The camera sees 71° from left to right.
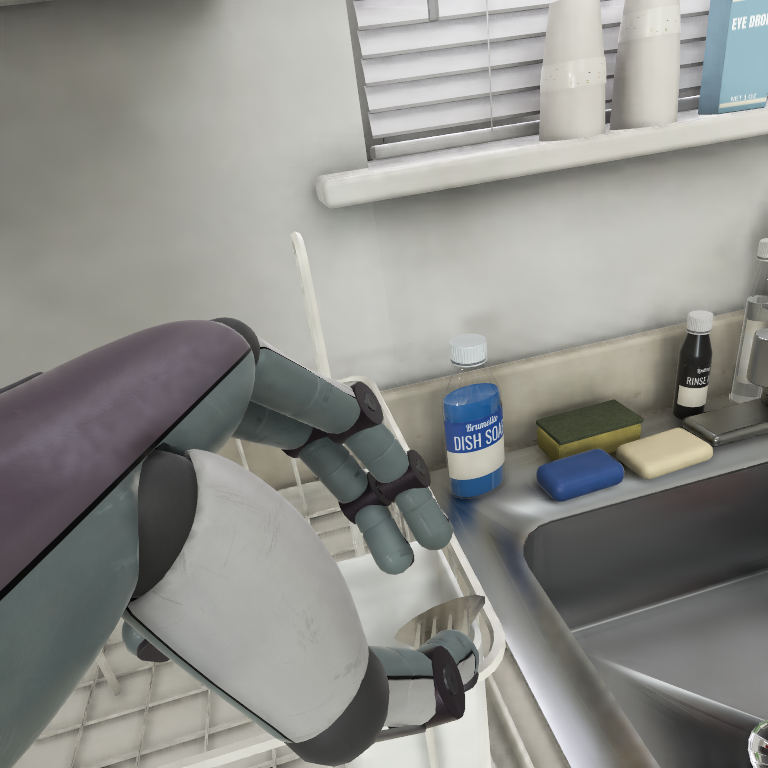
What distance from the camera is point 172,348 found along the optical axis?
0.101m

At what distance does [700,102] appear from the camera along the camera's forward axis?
0.528 metres

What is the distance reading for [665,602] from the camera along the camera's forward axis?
0.593 m

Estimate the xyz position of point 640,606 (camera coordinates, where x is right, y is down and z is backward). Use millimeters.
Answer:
(280, 243, -589)

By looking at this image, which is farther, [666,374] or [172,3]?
[666,374]

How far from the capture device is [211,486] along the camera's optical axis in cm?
8.2

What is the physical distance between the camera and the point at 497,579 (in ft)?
1.479

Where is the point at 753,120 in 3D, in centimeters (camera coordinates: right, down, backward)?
(33.9, -24.2, -49.5)

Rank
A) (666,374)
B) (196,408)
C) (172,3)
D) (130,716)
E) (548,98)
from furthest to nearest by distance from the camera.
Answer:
(666,374)
(548,98)
(172,3)
(130,716)
(196,408)

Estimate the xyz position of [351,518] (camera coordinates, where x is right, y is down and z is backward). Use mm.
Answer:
(-12, 49, -197)

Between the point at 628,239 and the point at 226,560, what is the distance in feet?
1.974

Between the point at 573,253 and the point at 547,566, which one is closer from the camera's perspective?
the point at 547,566

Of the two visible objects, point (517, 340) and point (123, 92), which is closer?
point (123, 92)

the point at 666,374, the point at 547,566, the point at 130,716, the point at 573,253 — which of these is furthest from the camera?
the point at 666,374

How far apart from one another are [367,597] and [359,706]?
0.682 feet

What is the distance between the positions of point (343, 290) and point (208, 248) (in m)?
0.130

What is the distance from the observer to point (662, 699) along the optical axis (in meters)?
0.502

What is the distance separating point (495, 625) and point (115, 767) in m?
0.291

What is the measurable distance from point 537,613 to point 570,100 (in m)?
0.424

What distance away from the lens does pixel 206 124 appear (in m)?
0.446

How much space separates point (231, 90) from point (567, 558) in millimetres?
522

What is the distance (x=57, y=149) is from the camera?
43.0 centimetres

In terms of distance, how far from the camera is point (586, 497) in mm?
526
